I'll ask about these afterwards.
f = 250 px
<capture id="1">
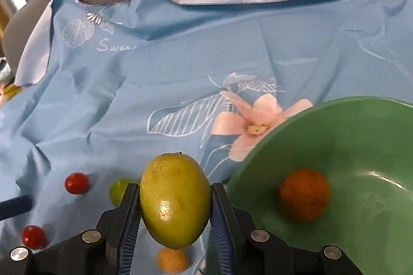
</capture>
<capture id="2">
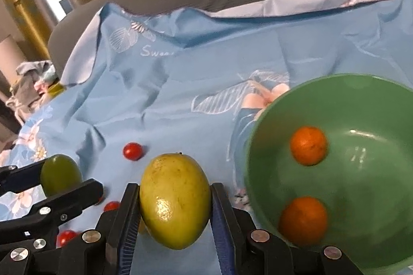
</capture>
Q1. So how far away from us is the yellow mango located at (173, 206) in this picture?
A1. 102 mm.

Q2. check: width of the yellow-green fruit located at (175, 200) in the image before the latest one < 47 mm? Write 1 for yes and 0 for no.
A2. 1

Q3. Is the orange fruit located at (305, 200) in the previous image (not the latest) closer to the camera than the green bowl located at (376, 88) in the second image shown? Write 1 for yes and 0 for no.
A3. 1

